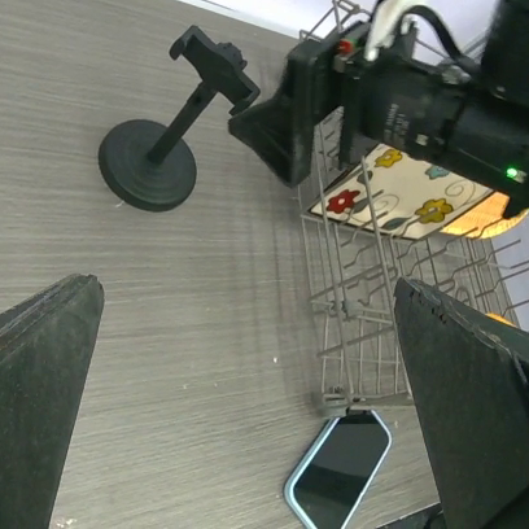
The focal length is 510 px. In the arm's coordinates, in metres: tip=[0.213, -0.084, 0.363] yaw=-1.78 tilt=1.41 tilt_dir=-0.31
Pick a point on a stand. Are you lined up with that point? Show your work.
Stand: at (145, 160)
Where the gripper would land, going straight down: (24, 423)
Offset right in the image: about 0.067 m
Offset up in the image: about 0.274 m
Image right, in the arm's axes = (cos(yaw), sin(yaw)) = (cos(-1.78), sin(-1.78)) = (-0.208, -0.978)
Image up, in the arm's axes = (-sin(yaw), cos(yaw)) = (0.978, -0.208)
Move = offset right * image right + offset up * image up = 0.067 * (-0.208, -0.978) + 0.274 * (0.978, -0.208) = (0.254, -0.123) m
Target = tip + move = (0.213, -0.084) + (0.254, -0.123) = (0.467, -0.207) m
Length of the move = sqrt(0.254^2 + (-0.123)^2) = 0.282 m
Lined up (within 0.02 m)? 0.282 >= 0.02, so no
